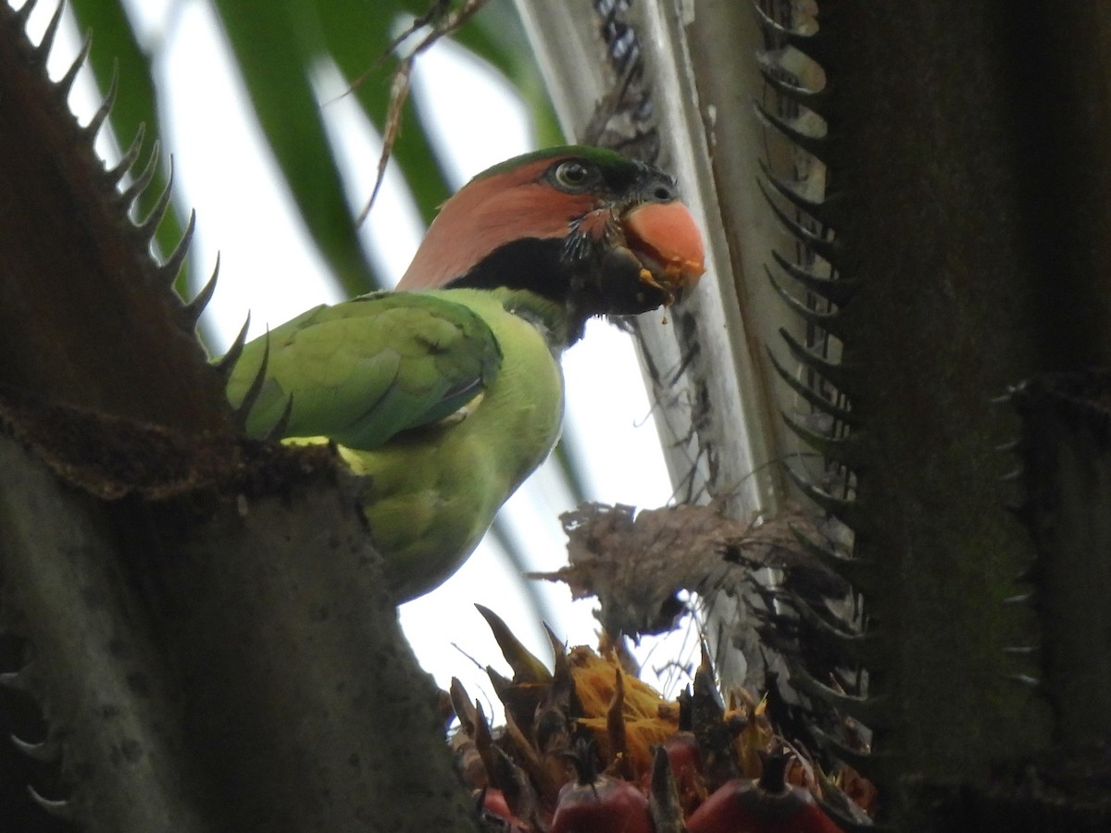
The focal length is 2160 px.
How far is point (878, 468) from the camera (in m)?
0.251
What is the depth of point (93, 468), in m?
0.250
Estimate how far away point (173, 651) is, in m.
0.248
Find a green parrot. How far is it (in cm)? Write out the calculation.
Pixel: (470, 346)
Edges: (350, 466), (650, 167)
Size in the image = sqrt((650 - 350)^2 + (466 - 167)^2) = 424 px
Real size ≈ 8.0 cm
Distance from the camera = focal length * real size / size in the image = 2160 * 8.0 / 424 = 40.8 cm
